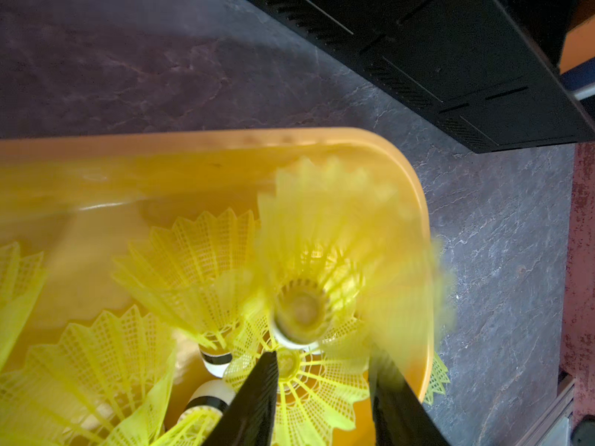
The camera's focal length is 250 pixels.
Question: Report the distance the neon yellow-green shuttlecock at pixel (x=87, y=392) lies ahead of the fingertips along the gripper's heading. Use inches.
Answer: 0.3 inches.

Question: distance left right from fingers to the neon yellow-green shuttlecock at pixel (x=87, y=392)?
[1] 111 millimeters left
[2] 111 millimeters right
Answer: 1

